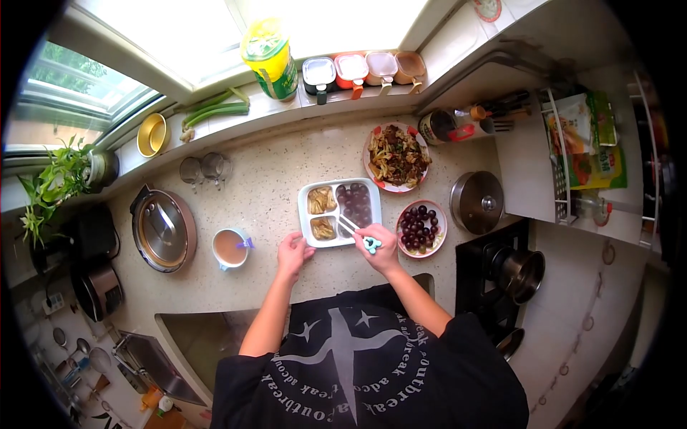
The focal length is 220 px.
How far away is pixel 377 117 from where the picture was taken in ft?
2.032

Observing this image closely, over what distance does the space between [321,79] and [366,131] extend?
26.5 cm

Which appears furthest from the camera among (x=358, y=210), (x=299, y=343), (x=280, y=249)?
(x=358, y=210)

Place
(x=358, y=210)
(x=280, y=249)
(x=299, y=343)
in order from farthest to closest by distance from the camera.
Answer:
(x=358, y=210) > (x=280, y=249) > (x=299, y=343)

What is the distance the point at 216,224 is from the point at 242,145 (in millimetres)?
261

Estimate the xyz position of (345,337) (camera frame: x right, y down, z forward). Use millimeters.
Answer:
(15, 229, 350)

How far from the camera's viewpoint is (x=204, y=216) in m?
0.624

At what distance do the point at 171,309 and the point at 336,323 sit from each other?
0.715 meters

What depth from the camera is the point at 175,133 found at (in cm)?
44.7

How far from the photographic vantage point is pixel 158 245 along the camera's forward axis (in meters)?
0.581

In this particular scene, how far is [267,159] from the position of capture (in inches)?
24.43

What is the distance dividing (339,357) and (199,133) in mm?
576

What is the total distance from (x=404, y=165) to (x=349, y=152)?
165 mm

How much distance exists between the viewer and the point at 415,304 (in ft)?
1.446

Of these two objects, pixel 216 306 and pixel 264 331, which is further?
pixel 216 306

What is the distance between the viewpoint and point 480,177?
2.021 feet

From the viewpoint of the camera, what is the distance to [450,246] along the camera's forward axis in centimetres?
70.0

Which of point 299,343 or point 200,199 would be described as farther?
point 200,199

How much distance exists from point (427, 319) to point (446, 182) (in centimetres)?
45.4

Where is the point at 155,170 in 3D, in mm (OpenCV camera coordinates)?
(-592, -129, 529)

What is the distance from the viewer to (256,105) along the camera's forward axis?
0.464 m

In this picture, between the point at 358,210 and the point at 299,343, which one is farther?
the point at 358,210

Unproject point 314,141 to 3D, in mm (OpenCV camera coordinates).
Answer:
(-68, -199, 621)
